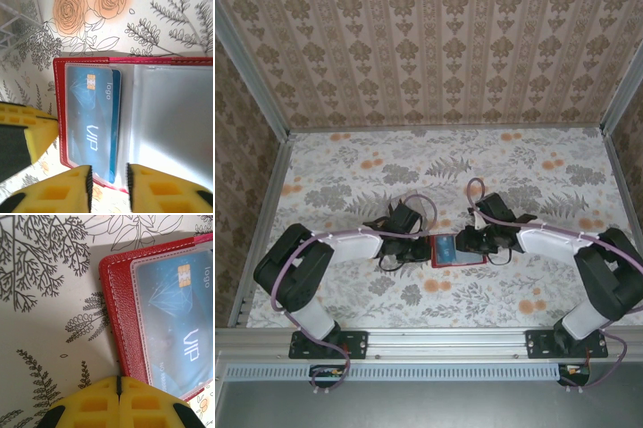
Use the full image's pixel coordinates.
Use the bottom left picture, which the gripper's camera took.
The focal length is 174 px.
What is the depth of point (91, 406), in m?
0.071
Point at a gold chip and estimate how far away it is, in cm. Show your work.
Location: (184, 275)
Endpoints: (183, 265), (184, 286)
Apparent size = sqrt((184 - 183)**2 + (286 - 265)**2) = 21 px
True size ~ 1.1 cm
Distance = focal length * true size / apparent size = 174 * 1.1 / 21 = 9.1 cm
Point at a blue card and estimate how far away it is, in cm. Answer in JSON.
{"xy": [180, 330], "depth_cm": 9.9}
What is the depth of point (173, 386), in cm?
10.7
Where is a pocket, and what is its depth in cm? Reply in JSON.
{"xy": [143, 326], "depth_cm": 8.7}
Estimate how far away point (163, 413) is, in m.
0.057
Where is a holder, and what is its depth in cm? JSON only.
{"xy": [120, 317], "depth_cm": 8.1}
